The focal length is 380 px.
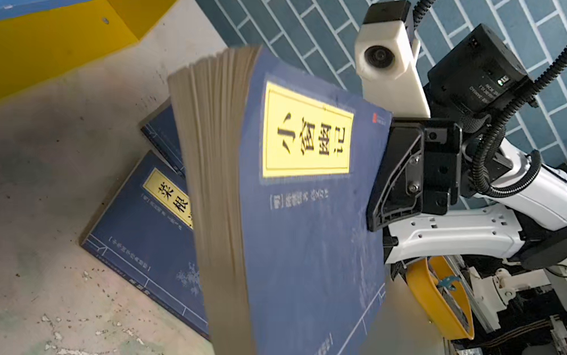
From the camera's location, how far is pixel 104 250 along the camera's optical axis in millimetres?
358

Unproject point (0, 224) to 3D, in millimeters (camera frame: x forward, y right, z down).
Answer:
(307, -223, 34)

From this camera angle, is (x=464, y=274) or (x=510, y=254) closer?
(x=510, y=254)

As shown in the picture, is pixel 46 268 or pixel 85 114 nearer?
pixel 46 268

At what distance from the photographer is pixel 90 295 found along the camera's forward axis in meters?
0.339

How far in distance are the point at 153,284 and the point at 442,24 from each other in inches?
24.64

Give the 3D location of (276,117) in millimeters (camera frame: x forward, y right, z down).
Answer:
(121, -2, -17)

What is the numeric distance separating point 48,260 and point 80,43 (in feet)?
0.777

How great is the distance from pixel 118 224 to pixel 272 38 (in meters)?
0.526

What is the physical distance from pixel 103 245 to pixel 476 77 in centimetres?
35.1

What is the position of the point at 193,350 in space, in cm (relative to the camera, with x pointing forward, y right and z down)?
(39.7, -9.2, 16.3)

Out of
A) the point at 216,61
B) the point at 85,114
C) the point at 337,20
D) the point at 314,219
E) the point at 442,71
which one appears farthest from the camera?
the point at 337,20

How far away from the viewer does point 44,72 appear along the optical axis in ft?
1.267

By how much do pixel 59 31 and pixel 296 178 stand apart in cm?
40.4

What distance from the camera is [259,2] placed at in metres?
0.754

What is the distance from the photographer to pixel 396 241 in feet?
1.661

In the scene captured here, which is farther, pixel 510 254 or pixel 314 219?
pixel 510 254

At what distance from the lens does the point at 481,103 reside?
0.304m

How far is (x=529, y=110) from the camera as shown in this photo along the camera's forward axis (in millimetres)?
717

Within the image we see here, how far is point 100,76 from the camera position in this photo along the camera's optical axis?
0.452m

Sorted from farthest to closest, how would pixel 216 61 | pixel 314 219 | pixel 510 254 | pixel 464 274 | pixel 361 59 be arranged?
pixel 464 274
pixel 510 254
pixel 361 59
pixel 314 219
pixel 216 61

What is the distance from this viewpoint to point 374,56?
0.243 metres

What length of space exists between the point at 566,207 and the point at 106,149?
1.737 ft
